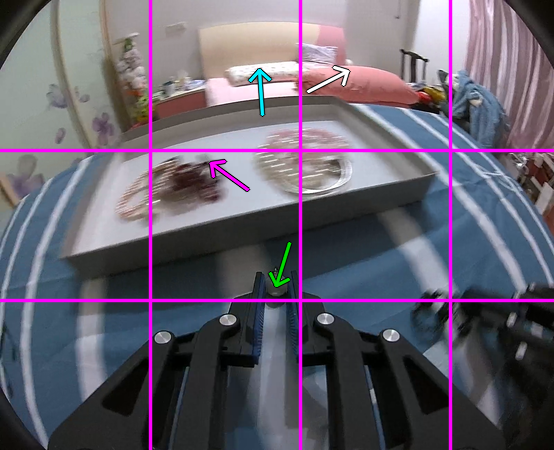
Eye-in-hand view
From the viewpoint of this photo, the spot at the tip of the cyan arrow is 1.407 metres away.
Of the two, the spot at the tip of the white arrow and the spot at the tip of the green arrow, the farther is the spot at the tip of the white arrow.
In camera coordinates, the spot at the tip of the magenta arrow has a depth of 0.191 metres.
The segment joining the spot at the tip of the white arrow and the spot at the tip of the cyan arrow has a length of 0.799 metres.
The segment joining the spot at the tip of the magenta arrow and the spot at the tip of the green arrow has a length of 0.132 metres.
